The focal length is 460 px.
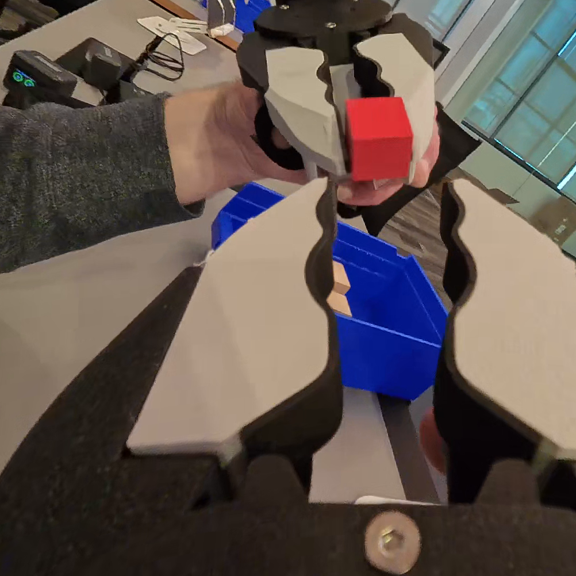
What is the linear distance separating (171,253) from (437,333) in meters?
0.345

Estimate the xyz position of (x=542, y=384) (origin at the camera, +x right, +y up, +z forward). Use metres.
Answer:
(0.039, -0.014, 0.066)

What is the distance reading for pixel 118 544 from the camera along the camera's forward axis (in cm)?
6.2

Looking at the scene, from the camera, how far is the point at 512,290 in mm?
81

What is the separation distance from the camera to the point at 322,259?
0.098m

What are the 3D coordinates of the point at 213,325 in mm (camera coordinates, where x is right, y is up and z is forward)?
(-11, -5, 86)

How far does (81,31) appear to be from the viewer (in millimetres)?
1095

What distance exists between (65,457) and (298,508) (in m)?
0.033

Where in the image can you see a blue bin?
(387, 328)

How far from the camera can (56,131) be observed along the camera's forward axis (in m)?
0.318

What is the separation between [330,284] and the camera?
104mm

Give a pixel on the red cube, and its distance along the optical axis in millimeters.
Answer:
(377, 138), 144 millimeters

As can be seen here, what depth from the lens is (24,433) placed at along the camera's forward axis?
14.53 inches

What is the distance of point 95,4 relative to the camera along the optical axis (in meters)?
1.269
